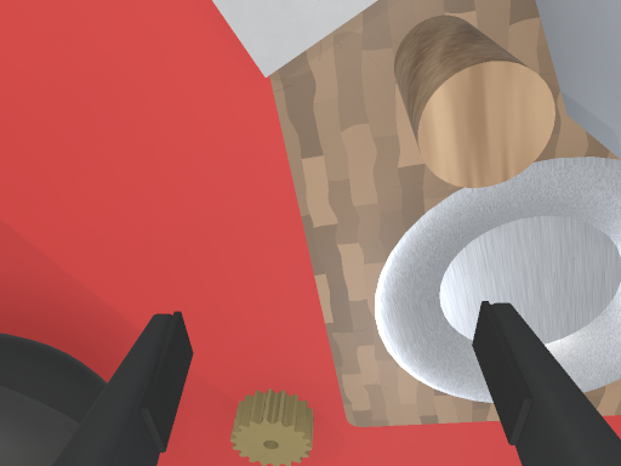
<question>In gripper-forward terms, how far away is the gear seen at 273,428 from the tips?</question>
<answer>7.0 cm in the pointing direction.</answer>
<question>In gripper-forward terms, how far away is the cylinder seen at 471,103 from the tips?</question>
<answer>2.2 cm in the pointing direction.</answer>
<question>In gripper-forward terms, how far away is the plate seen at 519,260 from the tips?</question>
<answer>8.3 cm in the pointing direction.</answer>
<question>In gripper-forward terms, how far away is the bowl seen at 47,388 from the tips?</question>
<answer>4.7 cm in the pointing direction.</answer>
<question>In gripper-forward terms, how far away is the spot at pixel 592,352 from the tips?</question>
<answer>7.3 cm in the pointing direction.</answer>
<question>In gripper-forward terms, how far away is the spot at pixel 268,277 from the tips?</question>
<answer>9.4 cm in the pointing direction.</answer>
